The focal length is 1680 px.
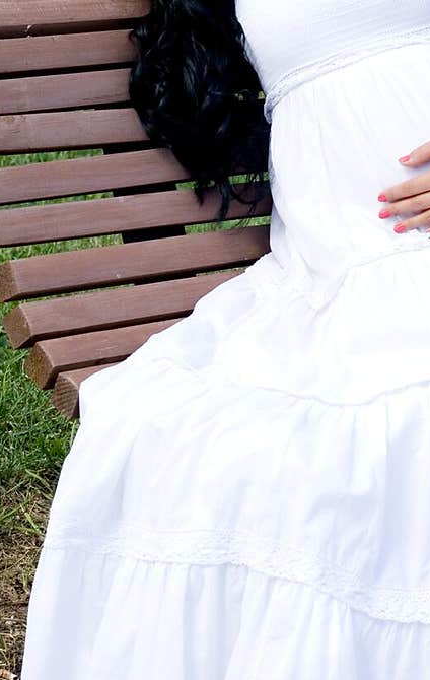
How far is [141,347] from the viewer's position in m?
2.81

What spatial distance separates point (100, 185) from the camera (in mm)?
3093

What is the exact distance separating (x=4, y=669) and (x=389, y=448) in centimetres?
109

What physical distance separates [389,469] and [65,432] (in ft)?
4.92

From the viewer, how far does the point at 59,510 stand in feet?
8.30

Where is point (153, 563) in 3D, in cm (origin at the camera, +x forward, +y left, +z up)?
(248, 9, -32)

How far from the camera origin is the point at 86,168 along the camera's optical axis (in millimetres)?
3077

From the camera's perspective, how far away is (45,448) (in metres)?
3.73

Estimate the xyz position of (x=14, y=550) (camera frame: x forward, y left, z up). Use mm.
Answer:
(3478, 406, -426)

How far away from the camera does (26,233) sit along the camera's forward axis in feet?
9.76

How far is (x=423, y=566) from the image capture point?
2.41 meters

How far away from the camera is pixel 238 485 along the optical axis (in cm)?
244

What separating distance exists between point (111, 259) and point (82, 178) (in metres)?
0.16

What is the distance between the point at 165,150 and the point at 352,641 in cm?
115

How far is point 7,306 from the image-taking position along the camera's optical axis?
440cm

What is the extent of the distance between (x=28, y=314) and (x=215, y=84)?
54cm

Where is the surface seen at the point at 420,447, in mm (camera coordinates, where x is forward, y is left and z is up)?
(2412, -294, -153)
